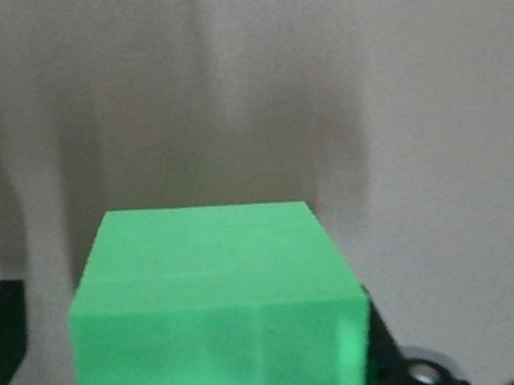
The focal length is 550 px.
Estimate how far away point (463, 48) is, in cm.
16.3
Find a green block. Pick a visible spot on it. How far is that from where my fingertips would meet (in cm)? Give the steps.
Where the fingertips would meet: at (181, 321), depth ≈ 16.4 cm
Green block: at (218, 319), depth ≈ 10.7 cm
Ahead = object depth - fingertip depth = 10.7 - 16.4 = -5.7 cm
Right of the fingertips ≈ 1.1 cm
Down from the fingertips ≈ -2.2 cm
Total distance = sqrt(ahead^2 + right^2 + down^2) = sqrt((-5.7)^2 + 1.1^2 + (-2.2)^2) = 6.2 cm
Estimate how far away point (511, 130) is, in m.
0.168
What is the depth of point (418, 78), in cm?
16.3
